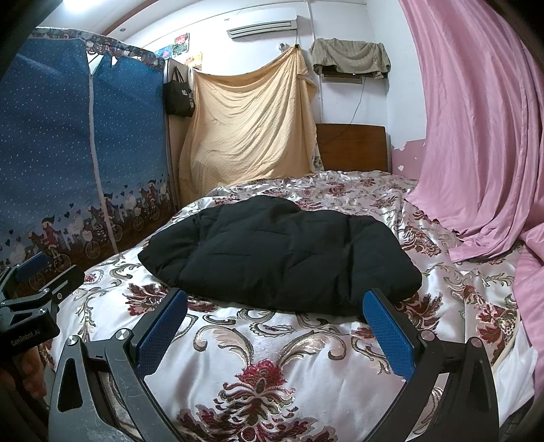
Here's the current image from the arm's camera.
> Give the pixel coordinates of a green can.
I can't find the green can in this picture.
> How far is pixel [404, 338] from where the picture was taken, in mm?
About 61 mm
> Find the black padded garment. Give the pixel, then the depth in mm.
[282, 258], 321 mm
> From where this photo was taken, how far away is pixel [278, 388], in mm?
About 146 mm
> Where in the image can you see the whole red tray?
I can't see the whole red tray here.
> I'd like to know which is nearer the camera: pixel [301, 332] or the shiny floral bedspread @ [272, 367].
The shiny floral bedspread @ [272, 367]
